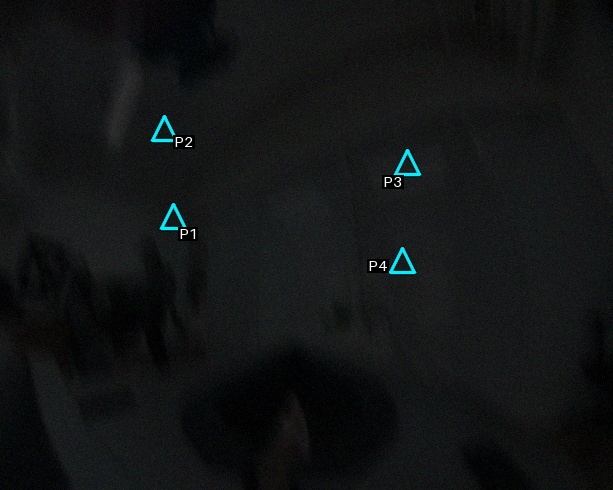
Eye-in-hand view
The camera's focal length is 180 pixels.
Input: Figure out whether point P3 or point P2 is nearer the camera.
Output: Depth-wise, of point P2 and point P3, the nearer is point P3.
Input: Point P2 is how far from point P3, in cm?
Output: The actual distance between point P3 and point P2 is close to 336 cm.
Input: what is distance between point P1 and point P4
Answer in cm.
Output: As the crow flies, point P1 to point P4 is 379 cm.
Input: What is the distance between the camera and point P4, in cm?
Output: From the lens, point P4 is about 112 cm away.
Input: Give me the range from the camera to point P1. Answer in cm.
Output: In this image, the depth of point P1 is roughly 296 cm.
